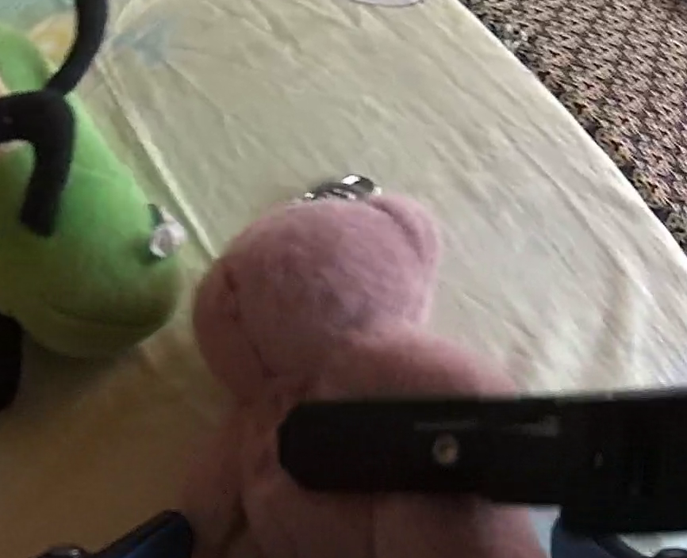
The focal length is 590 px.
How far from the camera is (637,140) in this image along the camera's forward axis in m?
0.513

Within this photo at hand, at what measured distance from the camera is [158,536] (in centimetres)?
11.1

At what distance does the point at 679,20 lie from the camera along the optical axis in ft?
2.385

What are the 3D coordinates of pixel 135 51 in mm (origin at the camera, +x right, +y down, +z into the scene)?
(-102, -114, 264)

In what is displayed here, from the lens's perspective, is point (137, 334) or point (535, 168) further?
point (535, 168)

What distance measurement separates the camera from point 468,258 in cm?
22.5

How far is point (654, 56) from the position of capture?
2.061 ft

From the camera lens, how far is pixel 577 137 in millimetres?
281

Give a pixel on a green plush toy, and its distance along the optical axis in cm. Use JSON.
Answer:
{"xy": [29, 221], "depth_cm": 13.7}

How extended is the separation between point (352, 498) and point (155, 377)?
0.095 meters

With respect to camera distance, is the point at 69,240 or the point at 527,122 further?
the point at 527,122

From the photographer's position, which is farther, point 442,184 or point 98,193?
point 442,184

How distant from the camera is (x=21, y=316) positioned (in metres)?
0.147

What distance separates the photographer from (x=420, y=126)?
26.2 centimetres

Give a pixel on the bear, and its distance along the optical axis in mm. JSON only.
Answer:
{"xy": [331, 356], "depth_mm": 125}

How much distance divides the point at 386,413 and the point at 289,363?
0.033 m

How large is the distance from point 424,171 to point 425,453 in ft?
0.549

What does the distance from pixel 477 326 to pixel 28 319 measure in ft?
0.488

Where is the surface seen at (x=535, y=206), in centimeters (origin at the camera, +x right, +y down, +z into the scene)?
(8.3, -3.3, 24.7)
